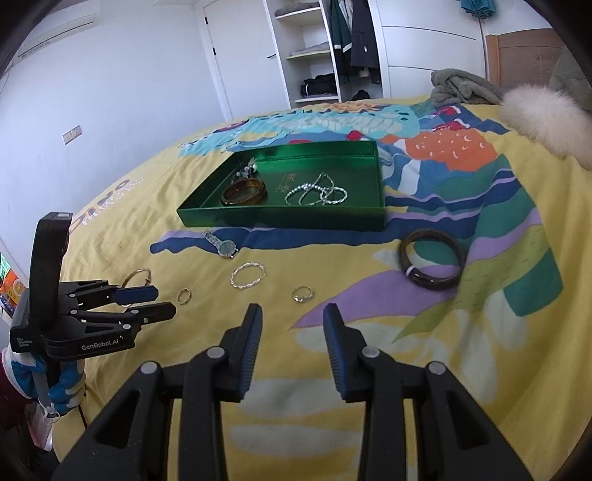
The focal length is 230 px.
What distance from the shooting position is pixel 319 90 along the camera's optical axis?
143.2 cm

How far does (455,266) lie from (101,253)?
1.927 feet

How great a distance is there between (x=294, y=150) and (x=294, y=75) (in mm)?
1525

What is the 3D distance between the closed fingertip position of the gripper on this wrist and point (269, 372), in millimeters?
65

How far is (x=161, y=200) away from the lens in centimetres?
45.2

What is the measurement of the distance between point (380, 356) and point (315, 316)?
0.114 metres

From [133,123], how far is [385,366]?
2.288 m

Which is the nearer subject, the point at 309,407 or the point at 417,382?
the point at 417,382

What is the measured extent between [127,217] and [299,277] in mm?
471

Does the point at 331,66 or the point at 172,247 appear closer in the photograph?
the point at 172,247

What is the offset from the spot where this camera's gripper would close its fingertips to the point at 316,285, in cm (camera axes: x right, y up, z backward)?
(2.1, 0.2, -8.0)

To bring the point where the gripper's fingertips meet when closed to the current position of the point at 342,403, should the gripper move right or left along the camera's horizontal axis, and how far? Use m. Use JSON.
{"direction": "right", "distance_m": 0.032}

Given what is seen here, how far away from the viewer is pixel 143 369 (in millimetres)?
61

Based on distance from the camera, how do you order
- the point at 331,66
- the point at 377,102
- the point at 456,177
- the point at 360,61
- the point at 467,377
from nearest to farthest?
the point at 467,377 < the point at 456,177 < the point at 377,102 < the point at 360,61 < the point at 331,66

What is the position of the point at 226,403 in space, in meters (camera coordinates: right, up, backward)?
(-0.051, -0.119, -0.140)

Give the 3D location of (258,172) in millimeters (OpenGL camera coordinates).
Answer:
(-68, 151, -425)

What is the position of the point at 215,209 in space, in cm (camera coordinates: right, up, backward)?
(-10.6, 5.4, -29.6)

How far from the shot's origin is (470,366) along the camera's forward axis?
0.106 m

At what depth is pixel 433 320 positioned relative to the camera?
15.1 centimetres

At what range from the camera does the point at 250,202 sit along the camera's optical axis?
0.336 metres

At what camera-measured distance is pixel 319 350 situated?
16.0 centimetres

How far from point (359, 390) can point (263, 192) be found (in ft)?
1.064

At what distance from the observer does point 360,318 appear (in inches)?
6.76

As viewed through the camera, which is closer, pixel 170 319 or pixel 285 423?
pixel 285 423

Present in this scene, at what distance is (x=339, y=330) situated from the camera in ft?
0.305

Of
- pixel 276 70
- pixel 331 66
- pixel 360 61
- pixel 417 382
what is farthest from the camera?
pixel 276 70

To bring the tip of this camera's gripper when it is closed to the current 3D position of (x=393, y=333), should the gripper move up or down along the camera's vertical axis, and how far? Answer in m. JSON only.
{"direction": "down", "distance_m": 0.028}
